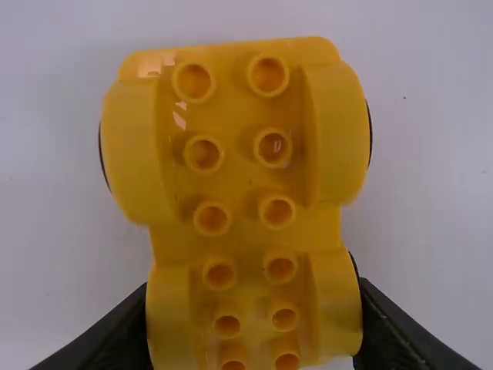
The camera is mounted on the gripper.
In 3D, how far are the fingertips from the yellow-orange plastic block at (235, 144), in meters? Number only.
0.051
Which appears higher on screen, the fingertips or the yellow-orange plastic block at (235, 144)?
the yellow-orange plastic block at (235, 144)
